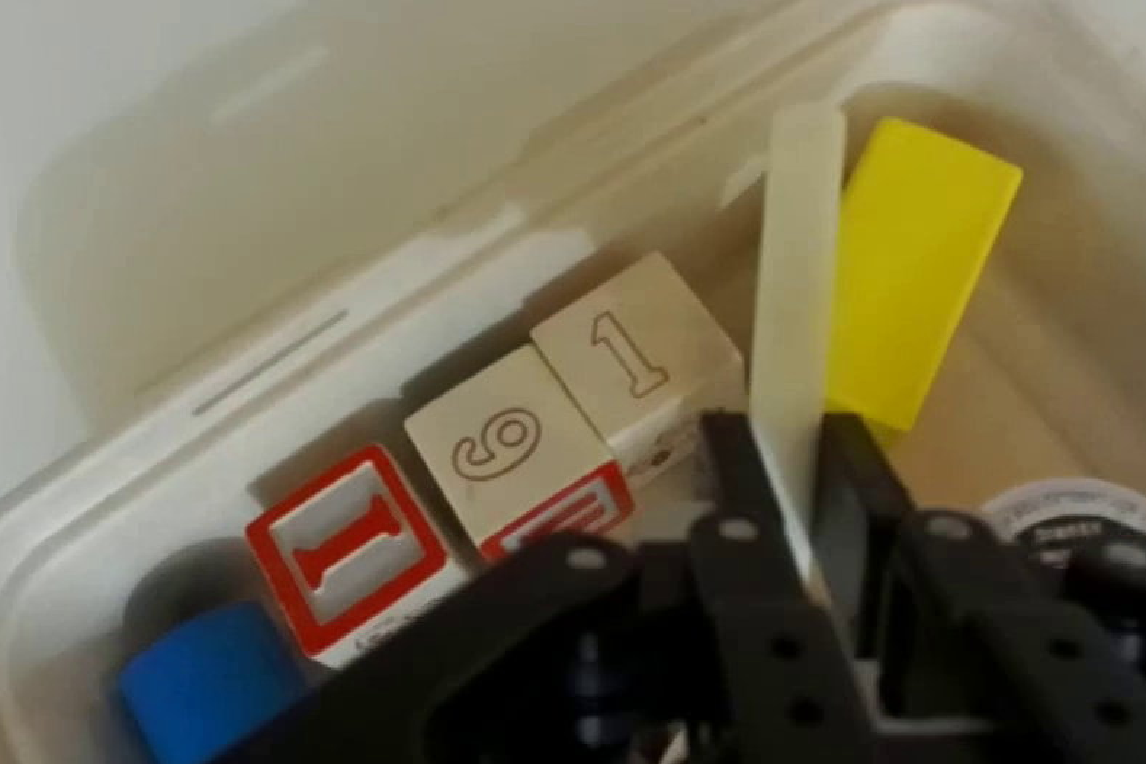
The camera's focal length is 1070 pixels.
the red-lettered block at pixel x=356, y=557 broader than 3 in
No
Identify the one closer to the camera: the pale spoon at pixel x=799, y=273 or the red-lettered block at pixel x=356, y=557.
pale spoon
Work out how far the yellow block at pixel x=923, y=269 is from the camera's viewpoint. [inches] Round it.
8
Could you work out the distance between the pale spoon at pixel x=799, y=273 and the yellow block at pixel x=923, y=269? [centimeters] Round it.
4
